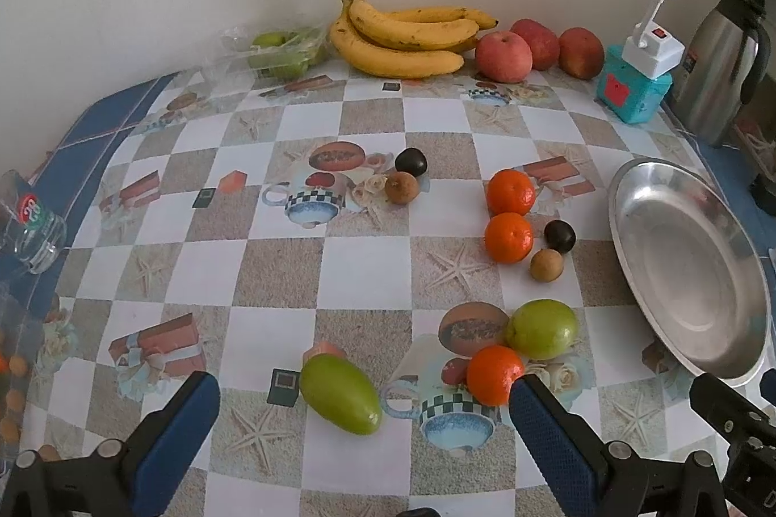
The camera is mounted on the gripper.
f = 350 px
1. To wedge a folded napkin into the gap between the green mango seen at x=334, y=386 and the brown round fruit seen at x=546, y=265, which side of the brown round fruit seen at x=546, y=265 should it go against, from the camera's view: right or left?
left
2. Suppose the robot is aiming for the small brown fruit seen at x=401, y=188 but is positioned above the brown round fruit seen at x=546, y=265 by mistake. To fix this, should it move right or left?
left
3. Imagine looking back at the camera from the far side of the scene. Would the orange seen at x=495, y=368 be on your right or left compared to the green mango?
left
4. To tow the steel plate seen at x=650, y=217 further from the centre of the photo, which side of it should the rope be tied to, left or right?
right
5. With x increasing rightward, is the step dx from the image centre to the steel plate seen at x=650, y=217 positive?
yes
